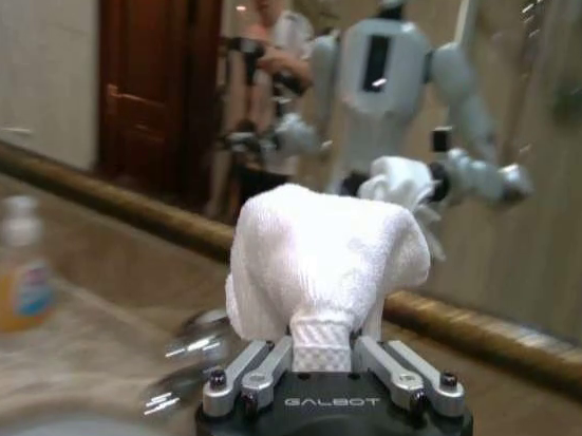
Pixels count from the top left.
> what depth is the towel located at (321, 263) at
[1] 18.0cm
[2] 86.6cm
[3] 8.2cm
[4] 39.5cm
1
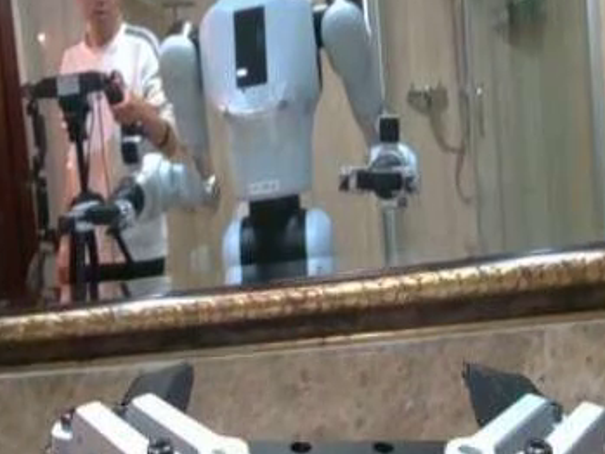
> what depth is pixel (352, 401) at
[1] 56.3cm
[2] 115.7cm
1
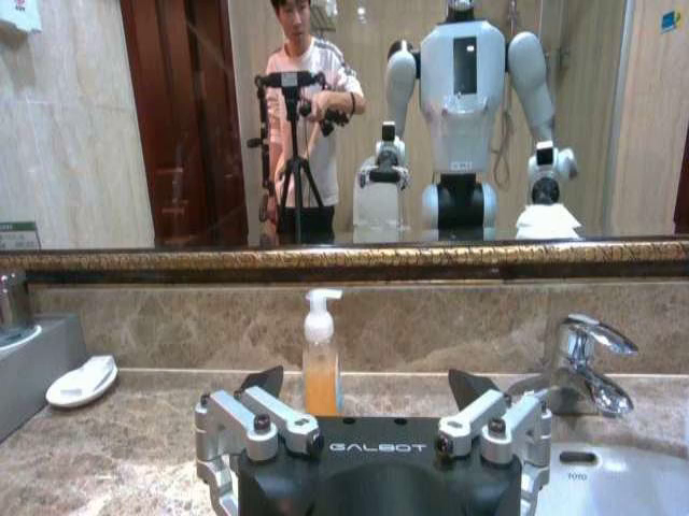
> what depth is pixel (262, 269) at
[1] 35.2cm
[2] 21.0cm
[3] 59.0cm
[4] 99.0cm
3
